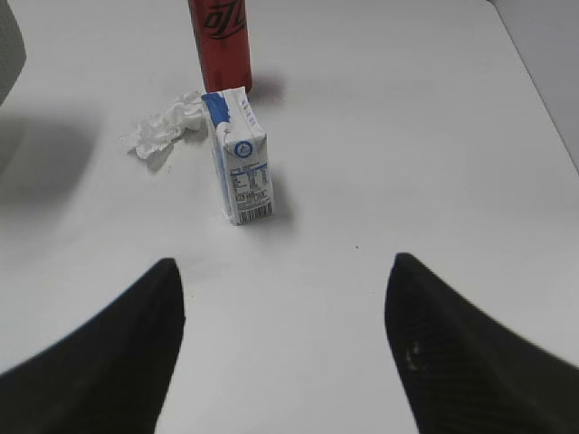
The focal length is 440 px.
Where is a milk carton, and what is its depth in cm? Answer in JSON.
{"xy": [240, 140], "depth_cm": 32.3}
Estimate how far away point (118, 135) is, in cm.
47.1
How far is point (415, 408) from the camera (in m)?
0.102
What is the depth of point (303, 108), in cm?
49.5
